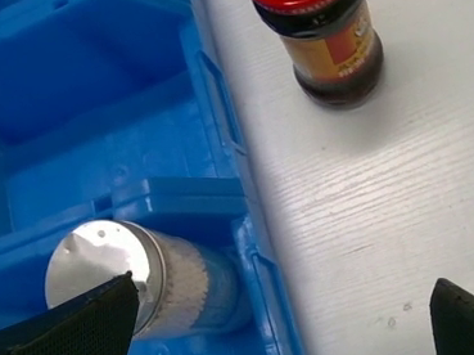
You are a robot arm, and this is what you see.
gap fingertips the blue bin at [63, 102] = 34.4 cm
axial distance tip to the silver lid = 5.9 cm
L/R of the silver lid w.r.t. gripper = left
